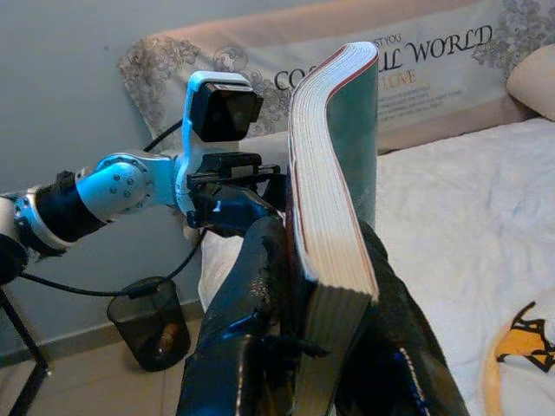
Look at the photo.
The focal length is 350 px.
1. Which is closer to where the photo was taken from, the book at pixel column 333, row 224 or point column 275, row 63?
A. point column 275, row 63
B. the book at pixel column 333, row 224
B
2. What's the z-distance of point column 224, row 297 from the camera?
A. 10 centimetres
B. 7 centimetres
B
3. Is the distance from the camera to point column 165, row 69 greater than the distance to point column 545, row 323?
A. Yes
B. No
A
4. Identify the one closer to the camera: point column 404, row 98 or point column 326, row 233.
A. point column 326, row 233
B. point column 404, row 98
A
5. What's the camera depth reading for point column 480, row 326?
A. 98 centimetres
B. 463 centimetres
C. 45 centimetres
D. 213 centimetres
C
